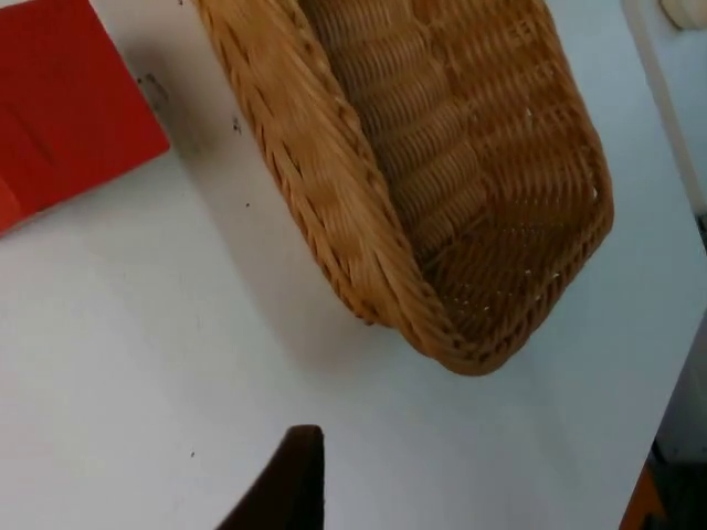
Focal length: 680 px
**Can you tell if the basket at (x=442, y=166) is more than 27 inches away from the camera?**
no

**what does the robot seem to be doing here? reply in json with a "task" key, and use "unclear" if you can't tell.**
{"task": "unclear"}

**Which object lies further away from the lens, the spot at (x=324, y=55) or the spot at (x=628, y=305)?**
spot at (x=628, y=305)

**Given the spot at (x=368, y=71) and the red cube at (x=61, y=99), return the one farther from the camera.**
spot at (x=368, y=71)

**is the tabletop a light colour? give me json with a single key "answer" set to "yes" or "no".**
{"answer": "yes"}

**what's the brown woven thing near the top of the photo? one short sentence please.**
it's a wicker basket.

